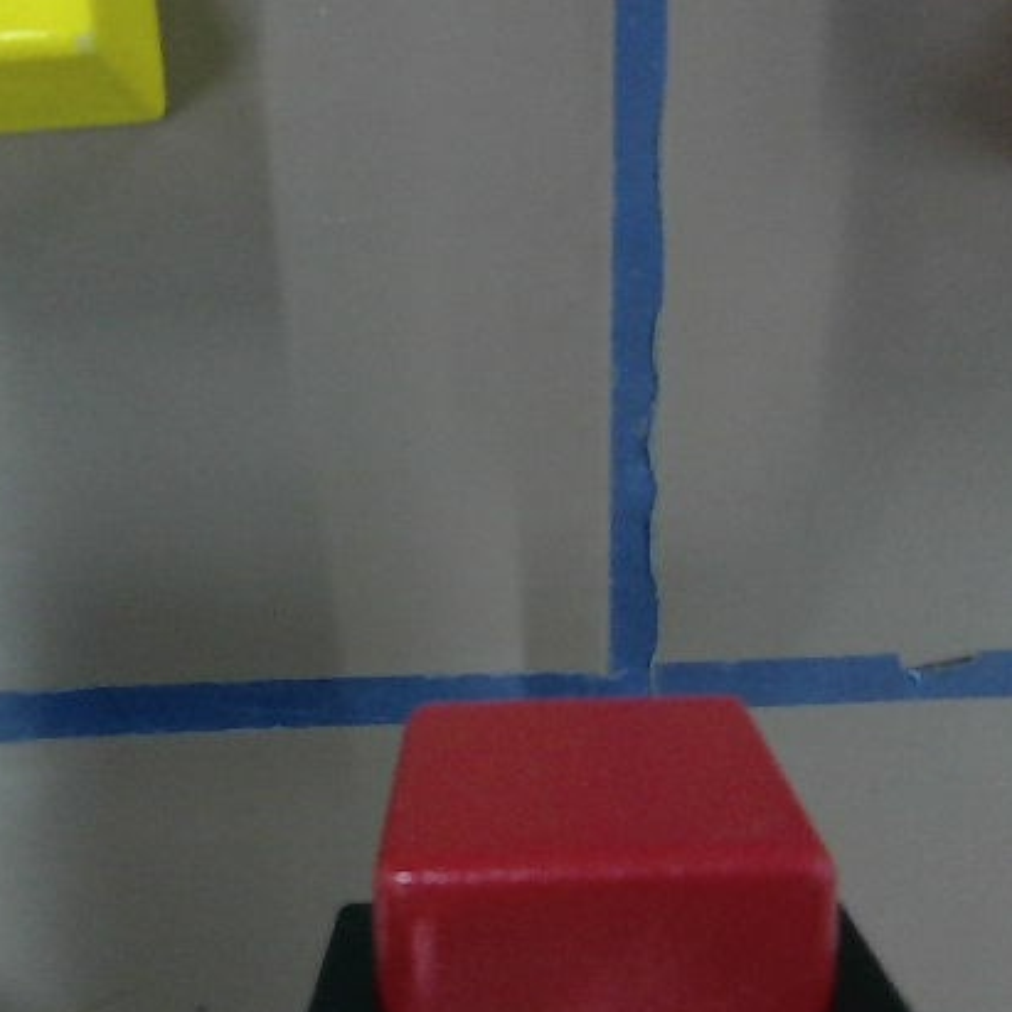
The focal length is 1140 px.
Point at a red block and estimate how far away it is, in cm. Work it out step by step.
Position in the image: (606, 912)
Edge pixels: (377, 919), (835, 919)
Span in pixels = 835 - 377 = 458 px
Real span: about 5.0 cm
Distance = focal length * real span / span in pixels = 1140 * 5.0 / 458 = 12.4 cm
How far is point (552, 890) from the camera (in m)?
0.123
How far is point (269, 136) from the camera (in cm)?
20.8
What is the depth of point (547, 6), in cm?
20.8
